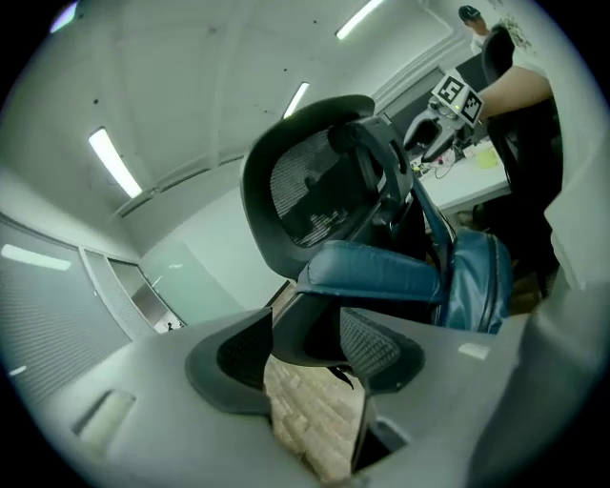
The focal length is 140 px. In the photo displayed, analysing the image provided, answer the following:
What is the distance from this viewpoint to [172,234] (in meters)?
2.039

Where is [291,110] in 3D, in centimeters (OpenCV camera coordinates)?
(-28.1, -249.3, 214.0)

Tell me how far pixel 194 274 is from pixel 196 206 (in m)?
1.297

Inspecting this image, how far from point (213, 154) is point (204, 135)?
503 millimetres

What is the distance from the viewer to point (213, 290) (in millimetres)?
2247

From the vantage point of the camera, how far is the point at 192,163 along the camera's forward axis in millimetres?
2226

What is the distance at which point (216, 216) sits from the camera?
2.539 m

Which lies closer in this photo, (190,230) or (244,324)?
(244,324)

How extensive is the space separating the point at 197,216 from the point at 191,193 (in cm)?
56.0

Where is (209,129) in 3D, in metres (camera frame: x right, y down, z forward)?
(-1.688, -1.968, 1.831)

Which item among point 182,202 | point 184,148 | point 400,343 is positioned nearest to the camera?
point 400,343

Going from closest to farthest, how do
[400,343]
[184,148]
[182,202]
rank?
[400,343] < [184,148] < [182,202]

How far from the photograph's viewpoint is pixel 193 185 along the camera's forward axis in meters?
2.394

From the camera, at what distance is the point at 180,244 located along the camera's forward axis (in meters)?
2.089

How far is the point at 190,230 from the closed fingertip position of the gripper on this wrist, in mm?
3028

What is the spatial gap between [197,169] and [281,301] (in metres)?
3.364

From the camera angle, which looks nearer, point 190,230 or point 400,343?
point 400,343

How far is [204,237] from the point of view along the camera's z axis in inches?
92.27

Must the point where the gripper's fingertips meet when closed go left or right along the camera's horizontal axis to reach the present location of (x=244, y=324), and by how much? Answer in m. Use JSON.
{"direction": "left", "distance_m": 0.041}

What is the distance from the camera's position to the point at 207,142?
2066 mm

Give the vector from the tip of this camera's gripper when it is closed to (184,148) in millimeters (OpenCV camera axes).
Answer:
(-2126, -1687, 1672)

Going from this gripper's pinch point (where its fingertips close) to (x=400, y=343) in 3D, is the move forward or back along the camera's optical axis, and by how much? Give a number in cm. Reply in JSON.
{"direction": "back", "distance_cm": 6.2}

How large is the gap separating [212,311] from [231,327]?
9.455ft

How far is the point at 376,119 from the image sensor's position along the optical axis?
0.121 metres

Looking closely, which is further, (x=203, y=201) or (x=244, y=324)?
(x=203, y=201)

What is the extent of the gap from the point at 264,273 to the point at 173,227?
1962 millimetres

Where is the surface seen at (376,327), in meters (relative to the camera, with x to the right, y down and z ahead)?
(0.037, 0.045, 0.064)
